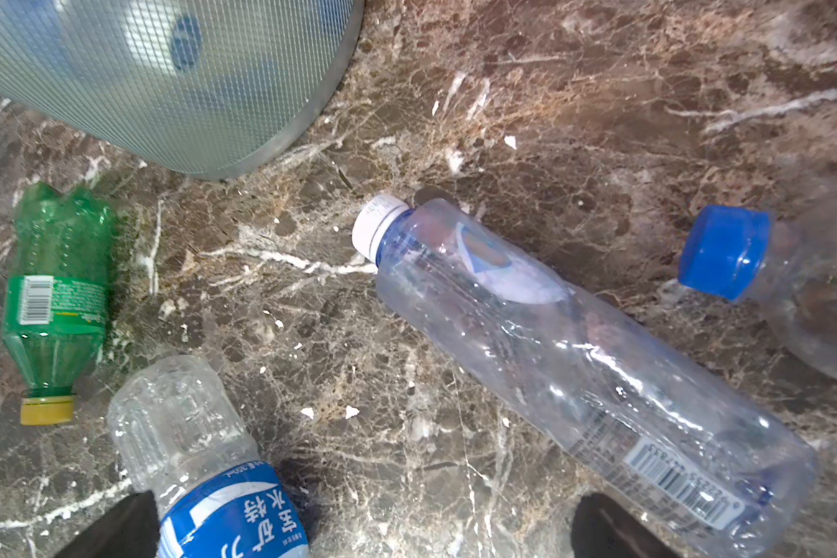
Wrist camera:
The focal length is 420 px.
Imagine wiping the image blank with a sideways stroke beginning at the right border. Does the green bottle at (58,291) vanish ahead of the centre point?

No.

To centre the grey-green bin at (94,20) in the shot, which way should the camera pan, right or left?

Left.

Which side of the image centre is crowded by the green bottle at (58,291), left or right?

Left.

